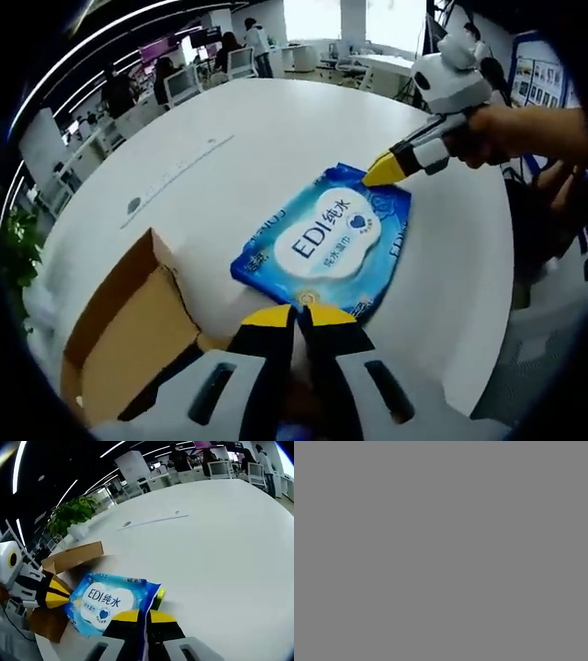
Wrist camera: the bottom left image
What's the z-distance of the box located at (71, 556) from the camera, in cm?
Somewhere near 21.4 centimetres.
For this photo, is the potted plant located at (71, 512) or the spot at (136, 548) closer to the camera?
The closer one is the spot at (136, 548).
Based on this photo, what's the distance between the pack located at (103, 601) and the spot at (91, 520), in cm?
118.9 centimetres
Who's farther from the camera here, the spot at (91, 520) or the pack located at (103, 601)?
I think the spot at (91, 520).
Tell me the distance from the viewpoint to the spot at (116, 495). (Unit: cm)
Roughly 506.2 centimetres from the viewpoint.
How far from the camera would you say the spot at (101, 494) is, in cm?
527.7 centimetres or so.
